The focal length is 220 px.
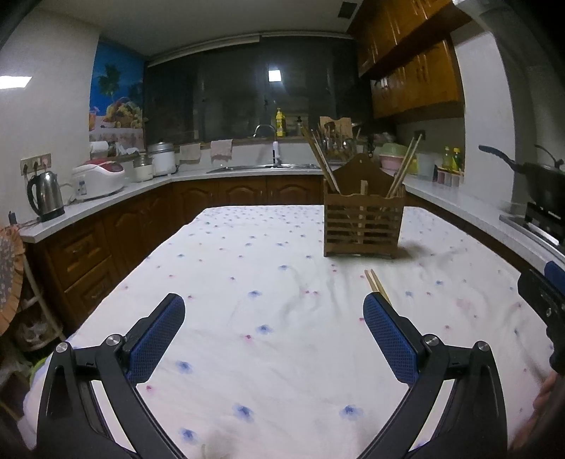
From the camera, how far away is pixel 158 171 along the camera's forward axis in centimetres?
161.3

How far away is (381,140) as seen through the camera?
5.632ft

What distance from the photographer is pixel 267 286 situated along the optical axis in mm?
309

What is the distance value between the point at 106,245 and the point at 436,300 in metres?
1.21

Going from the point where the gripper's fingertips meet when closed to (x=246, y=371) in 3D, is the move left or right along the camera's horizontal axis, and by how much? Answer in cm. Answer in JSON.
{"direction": "left", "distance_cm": 2.4}

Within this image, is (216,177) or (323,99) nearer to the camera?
(216,177)

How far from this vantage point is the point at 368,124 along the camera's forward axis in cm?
180.4

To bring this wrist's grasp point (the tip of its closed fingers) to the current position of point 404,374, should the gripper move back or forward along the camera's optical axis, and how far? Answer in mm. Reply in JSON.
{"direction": "back", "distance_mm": 74}

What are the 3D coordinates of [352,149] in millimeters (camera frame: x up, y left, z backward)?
(676, -657, -1616)

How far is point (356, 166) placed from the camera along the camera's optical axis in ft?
1.26

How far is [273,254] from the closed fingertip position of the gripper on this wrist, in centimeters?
27.2

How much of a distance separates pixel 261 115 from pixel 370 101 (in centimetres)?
111.0

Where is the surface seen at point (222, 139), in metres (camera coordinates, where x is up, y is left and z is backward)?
(0.920, 0.493, -2.003)

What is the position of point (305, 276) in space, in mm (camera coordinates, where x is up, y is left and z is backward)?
(-69, -52, -331)

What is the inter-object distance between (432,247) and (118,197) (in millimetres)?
1287

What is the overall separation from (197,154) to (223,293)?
6.282 ft

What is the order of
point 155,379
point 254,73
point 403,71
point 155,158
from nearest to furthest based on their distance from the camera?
point 155,379
point 403,71
point 155,158
point 254,73

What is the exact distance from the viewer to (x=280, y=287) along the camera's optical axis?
0.999 ft

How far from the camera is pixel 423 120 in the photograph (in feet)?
4.16

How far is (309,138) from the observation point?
0.32 m

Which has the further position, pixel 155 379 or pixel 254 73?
pixel 254 73

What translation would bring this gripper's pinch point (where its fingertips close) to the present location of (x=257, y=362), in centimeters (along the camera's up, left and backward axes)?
(-9.2, 1.4, -5.5)

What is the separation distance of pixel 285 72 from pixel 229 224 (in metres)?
1.96

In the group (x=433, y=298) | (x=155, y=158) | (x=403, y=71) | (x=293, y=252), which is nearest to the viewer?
(x=433, y=298)

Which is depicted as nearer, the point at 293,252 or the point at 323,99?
the point at 293,252

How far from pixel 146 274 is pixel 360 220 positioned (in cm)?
38.5

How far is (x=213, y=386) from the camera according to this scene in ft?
0.51
